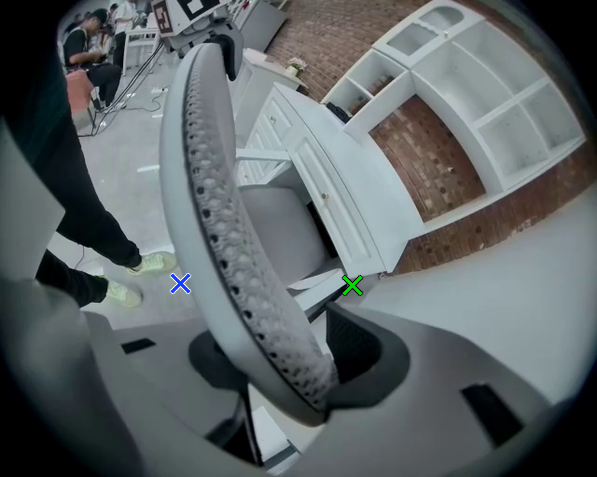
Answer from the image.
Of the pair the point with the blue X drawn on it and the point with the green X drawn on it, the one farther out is the point with the green X drawn on it.
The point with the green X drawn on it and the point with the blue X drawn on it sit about 1.291 metres from each other.
